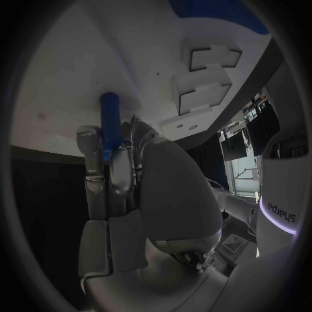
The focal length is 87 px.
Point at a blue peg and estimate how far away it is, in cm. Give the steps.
Pixel: (109, 120)
Edge pixels: (108, 92), (113, 150)
Apparent span = sqrt((113 - 108)**2 + (150 - 92)**2) = 58 px
Real span ~ 4.0 cm
Depth = focal length * real span / apparent span = 87 * 4.0 / 58 = 6.0 cm
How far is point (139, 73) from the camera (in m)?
0.066
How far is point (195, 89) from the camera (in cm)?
7.3
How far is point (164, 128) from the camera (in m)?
0.183
